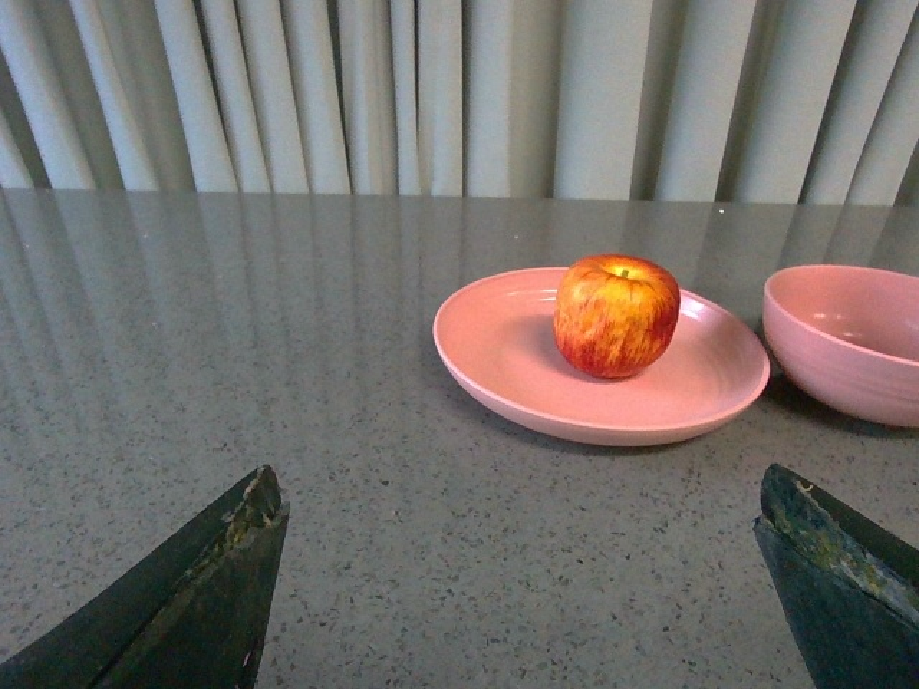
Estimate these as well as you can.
Relative to the apple, is the camera's pointing error a rightward one? No
If this photo were rotated a quarter turn anticlockwise, which part would the apple end up in, bottom or top? Top
